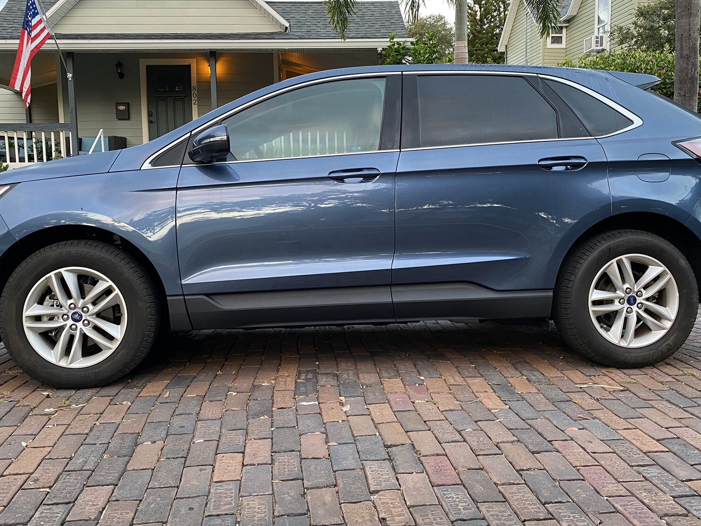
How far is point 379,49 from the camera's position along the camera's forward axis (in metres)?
13.8

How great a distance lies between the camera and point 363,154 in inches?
149

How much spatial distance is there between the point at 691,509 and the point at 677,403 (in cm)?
119

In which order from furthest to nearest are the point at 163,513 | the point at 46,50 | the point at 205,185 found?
the point at 46,50
the point at 205,185
the point at 163,513

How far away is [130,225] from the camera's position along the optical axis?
11.9ft

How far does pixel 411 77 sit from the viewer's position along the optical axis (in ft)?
13.1

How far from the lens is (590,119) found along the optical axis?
3.97m

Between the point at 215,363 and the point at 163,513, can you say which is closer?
the point at 163,513

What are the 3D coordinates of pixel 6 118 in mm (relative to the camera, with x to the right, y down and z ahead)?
(-9651, -4049, 17870)

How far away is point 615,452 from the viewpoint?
2.85 metres

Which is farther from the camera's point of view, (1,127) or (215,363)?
(1,127)

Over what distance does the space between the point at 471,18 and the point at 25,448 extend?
4686 cm

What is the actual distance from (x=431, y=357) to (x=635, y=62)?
13.2 meters

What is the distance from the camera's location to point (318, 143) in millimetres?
3857

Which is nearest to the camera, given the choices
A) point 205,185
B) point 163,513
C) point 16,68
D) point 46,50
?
point 163,513

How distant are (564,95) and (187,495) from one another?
313 centimetres

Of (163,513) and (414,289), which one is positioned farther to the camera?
(414,289)

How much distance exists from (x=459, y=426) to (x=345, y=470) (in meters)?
0.70

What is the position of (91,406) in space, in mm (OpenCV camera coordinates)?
(-1402, 775, 3473)

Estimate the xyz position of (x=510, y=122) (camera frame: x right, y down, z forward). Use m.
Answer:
(0.97, -0.85, 3.95)

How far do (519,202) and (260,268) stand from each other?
156cm

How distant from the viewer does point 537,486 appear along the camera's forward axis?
2.55 metres

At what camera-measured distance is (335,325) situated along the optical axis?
400 centimetres
